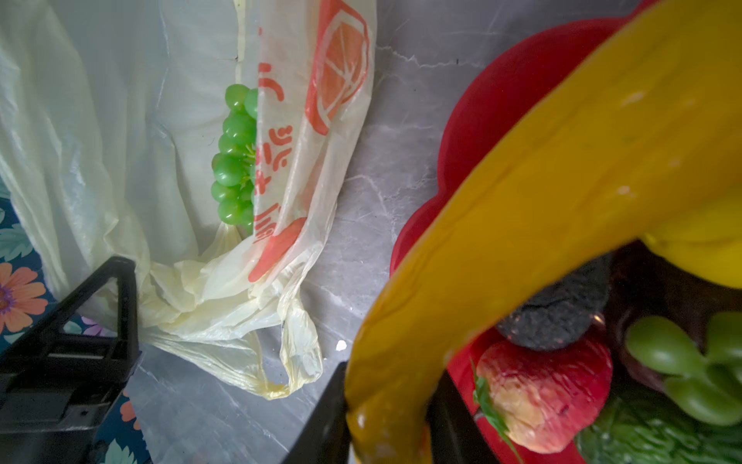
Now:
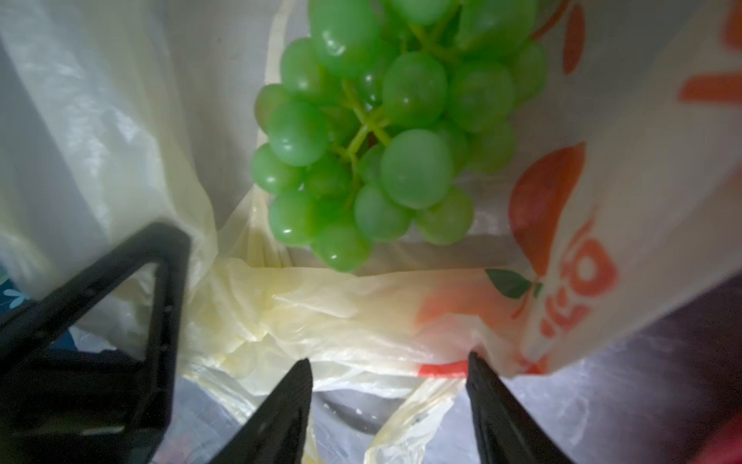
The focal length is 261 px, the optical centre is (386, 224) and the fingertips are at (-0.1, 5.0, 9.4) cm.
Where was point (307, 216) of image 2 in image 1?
[237, 209]
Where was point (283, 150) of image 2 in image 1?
[221, 179]
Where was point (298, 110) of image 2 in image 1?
[227, 161]
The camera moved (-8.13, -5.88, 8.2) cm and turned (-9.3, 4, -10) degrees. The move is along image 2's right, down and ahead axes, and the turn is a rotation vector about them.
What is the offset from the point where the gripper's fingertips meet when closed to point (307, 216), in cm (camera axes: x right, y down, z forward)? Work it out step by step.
Match in image 1: (237, 209)
Lens distortion: small
With the camera's turn undone = (237, 209) rotated by (9.3, -4, 10) degrees = (216, 135)
Parallax in x = 216 - 307 = -91 px
Pixels from centre = 216 - 386 = -170 px
Depth = (focal length · move right - pixels from centre · move ahead) / parallax = (261 · (-8.13) - (-170) · 8.2) / (-91) = (-2121.93 - (-1394)) / (-91) = -727.93 / (-91) = 8.0 cm
Right of the camera = (x - centre x) · depth / focal length = (307 - 386) · 8.0 / 261 = -2.4 cm
Down from the camera = (y - centre y) · depth / focal length = (216 - 224) · 8.0 / 261 = -0.2 cm
Offset = (right, down, depth) - fingertips = (-2.4, -0.2, 8.0) - (-0.1, 5.0, 9.4) = (-2.3, -5.2, -1.4) cm
Would the fingertips close on that exact spot? no
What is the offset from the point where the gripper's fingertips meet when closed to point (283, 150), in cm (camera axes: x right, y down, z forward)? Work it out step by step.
Match in image 1: (221, 179)
Lens distortion: small
With the camera's turn undone = (221, 179) rotated by (9.3, -4, 10) degrees = (200, 97)
Parallax in x = 200 - 283 = -83 px
Pixels from centre = 200 - 386 = -186 px
Depth = (focal length · move right - pixels from centre · move ahead) / parallax = (261 · (-8.13) - (-186) · 8.2) / (-83) = (-2121.93 - (-1525.2)) / (-83) = -596.73 / (-83) = 7.2 cm
Right of the camera = (x - centre x) · depth / focal length = (283 - 386) · 7.2 / 261 = -2.8 cm
Down from the camera = (y - centre y) · depth / focal length = (150 - 224) · 7.2 / 261 = -2.0 cm
Offset = (right, down, depth) - fingertips = (-2.8, -2.0, 7.2) - (-0.1, 5.0, 9.4) = (-2.7, -7.0, -2.2) cm
Would the fingertips close on that exact spot? no
